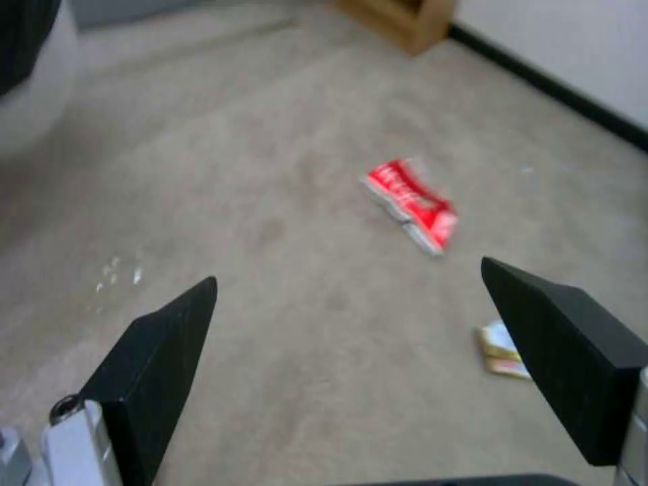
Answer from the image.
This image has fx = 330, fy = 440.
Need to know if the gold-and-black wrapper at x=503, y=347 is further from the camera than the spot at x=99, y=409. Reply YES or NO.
YES
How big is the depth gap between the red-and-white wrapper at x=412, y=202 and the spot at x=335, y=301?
around 13cm
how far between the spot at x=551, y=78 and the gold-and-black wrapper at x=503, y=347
around 97cm
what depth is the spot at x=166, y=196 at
around 47cm
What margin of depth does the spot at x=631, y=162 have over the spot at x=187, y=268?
around 55cm
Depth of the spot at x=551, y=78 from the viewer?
around 109cm
